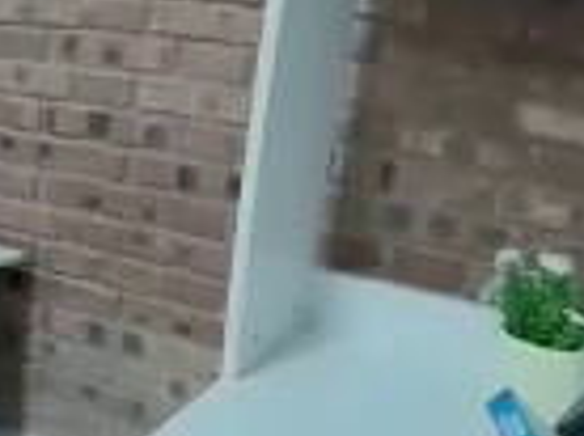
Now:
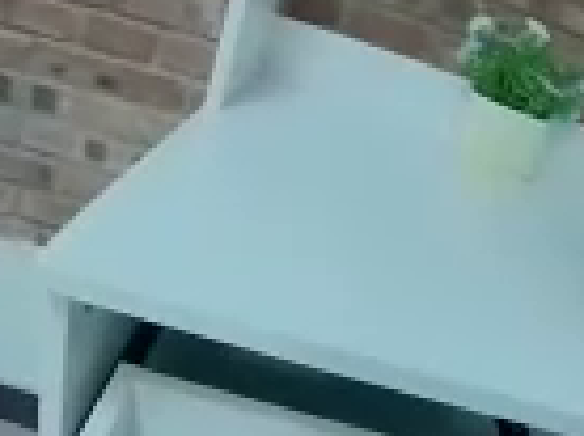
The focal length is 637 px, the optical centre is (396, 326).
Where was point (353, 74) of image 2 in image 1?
[389, 318]
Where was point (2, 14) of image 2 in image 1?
[92, 272]
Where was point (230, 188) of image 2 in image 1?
out of view
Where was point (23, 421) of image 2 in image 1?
out of view
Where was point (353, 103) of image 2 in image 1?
[393, 346]
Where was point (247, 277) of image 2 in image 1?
out of view
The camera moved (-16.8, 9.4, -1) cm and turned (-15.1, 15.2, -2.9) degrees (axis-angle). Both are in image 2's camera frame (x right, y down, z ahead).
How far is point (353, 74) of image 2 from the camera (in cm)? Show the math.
Match in image 1: (389, 318)
Lens distortion: too large to triangulate
Depth by eye ≈ 80.6 cm
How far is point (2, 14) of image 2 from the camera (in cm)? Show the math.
Match in image 1: (92, 272)
Lens distortion: too large to triangulate
Depth by eye ≈ 80.4 cm
